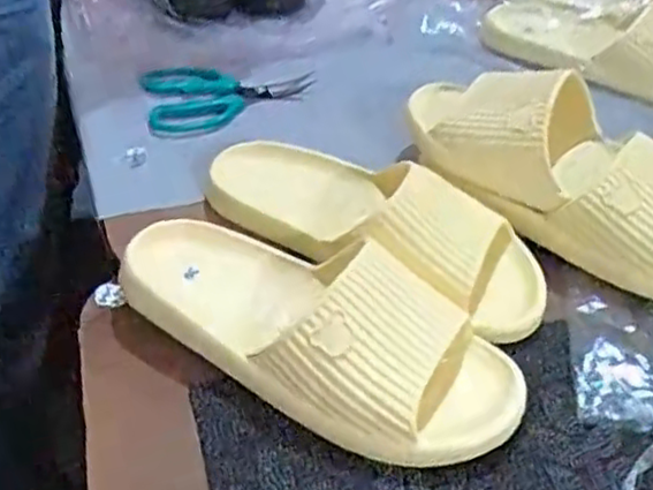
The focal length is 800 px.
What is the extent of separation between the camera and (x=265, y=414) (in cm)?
45.3

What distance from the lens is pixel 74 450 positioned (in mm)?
938

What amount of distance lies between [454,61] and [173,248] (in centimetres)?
43.8

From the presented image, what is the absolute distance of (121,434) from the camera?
1.558ft

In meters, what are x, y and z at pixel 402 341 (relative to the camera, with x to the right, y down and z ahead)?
(0.041, 0.052, 0.444)

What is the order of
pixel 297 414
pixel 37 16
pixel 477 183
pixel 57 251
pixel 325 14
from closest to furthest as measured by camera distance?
pixel 297 414 < pixel 477 183 < pixel 37 16 < pixel 325 14 < pixel 57 251

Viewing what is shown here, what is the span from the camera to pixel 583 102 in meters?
0.583

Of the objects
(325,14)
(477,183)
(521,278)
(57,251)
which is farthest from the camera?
(57,251)

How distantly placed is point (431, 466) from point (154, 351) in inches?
7.16

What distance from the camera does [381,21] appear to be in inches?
31.93

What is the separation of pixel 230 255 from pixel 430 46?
1.327ft

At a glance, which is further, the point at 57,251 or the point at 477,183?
the point at 57,251

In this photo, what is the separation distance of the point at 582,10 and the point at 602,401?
16.64 inches

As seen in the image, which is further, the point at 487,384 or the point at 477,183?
the point at 477,183

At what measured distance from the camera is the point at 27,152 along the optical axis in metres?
0.809

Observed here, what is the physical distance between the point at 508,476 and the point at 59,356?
63.9cm

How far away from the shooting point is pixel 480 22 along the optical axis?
83.2 centimetres

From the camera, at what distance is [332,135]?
0.784 m

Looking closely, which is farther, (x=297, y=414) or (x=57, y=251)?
(x=57, y=251)

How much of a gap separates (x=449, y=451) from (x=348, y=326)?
8.4 cm

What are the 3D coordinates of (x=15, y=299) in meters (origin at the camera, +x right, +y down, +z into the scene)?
(-0.354, 0.062, 0.904)

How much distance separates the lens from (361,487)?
1.409 feet

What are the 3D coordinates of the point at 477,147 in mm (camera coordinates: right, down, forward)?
(107, -70, 572)
